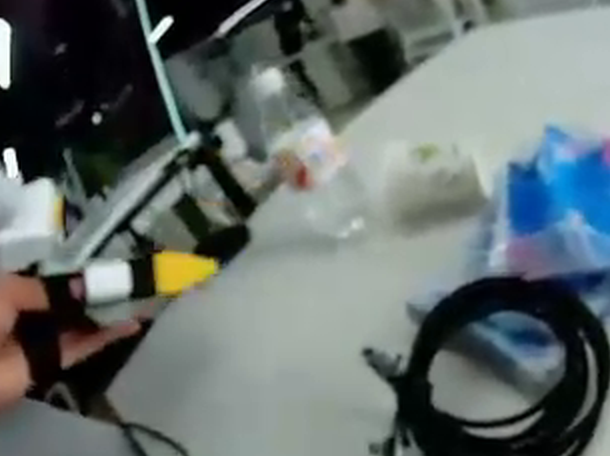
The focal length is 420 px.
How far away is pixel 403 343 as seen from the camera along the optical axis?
0.852ft

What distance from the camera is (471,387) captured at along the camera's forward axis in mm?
202

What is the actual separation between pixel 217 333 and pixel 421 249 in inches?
8.74

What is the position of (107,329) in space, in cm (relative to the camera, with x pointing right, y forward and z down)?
(-15.7, 29.7, 6.9)

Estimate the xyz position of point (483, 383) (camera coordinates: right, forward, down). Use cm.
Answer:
(9.3, 19.9, 8.2)

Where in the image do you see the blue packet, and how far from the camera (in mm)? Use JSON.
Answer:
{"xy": [581, 201], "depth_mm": 233}

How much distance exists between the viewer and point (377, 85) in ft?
11.531

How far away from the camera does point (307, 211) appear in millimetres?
418

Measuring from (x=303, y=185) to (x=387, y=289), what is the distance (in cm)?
13.1

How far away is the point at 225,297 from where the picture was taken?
0.469m

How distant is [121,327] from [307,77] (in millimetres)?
4306

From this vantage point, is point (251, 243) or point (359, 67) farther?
point (359, 67)

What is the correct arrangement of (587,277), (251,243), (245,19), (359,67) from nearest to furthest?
(587,277) < (251,243) < (359,67) < (245,19)

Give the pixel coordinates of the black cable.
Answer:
(511, 379)

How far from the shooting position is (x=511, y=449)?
0.489ft

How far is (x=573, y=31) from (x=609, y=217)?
65.8 cm

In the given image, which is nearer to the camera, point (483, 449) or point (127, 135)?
point (483, 449)

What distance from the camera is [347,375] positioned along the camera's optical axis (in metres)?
0.266

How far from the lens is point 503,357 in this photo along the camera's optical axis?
0.204 metres
